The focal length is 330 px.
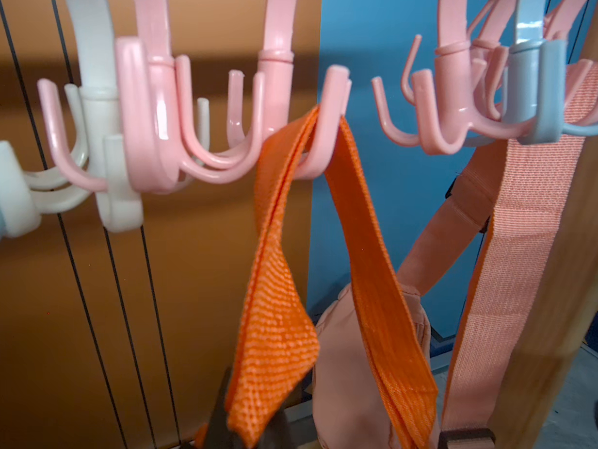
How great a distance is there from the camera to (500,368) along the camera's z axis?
0.289m

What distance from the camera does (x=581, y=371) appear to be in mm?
670

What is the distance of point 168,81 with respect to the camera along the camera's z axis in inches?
3.58

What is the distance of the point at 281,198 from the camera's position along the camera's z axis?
0.076m

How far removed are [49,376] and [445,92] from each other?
46.1cm

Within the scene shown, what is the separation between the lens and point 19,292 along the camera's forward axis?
29.6cm

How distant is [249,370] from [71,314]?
1.167ft

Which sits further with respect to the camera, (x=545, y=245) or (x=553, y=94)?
(x=545, y=245)

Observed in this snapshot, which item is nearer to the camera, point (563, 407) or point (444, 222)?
point (444, 222)

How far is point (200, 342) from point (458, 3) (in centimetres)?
41.8

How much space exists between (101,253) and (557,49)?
0.363 metres

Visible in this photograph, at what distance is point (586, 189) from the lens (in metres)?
0.221

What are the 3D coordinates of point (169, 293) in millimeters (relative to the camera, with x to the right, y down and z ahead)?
(-155, 77, 373)

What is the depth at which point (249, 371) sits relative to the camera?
0.073 metres

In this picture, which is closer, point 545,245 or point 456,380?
point 545,245

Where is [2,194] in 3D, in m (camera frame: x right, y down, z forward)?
(-0.085, -0.008, 0.081)

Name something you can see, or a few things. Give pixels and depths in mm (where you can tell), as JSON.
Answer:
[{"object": "orange strap", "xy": [278, 291]}, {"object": "pink hook", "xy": [328, 115], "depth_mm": 88}]

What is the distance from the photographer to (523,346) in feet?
0.907
